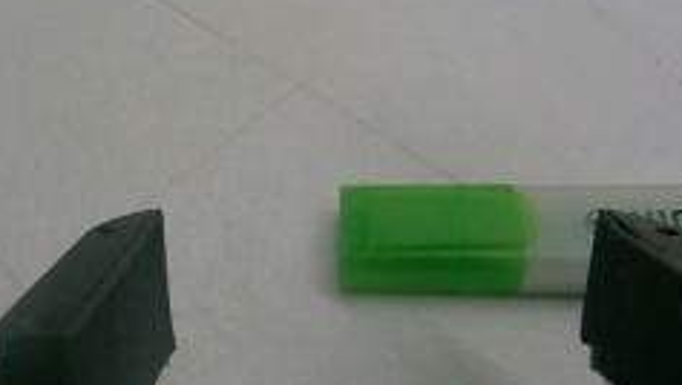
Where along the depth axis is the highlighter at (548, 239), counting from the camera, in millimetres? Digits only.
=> 136
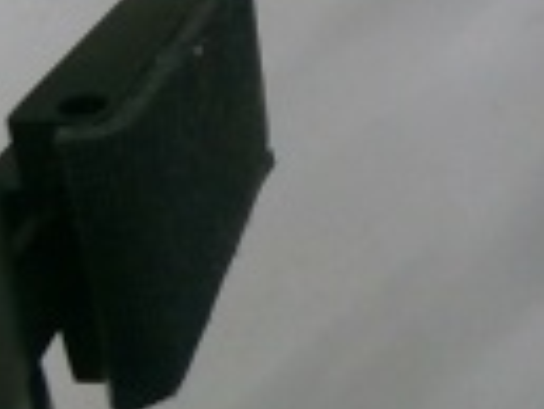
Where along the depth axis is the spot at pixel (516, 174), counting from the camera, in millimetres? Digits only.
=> 161
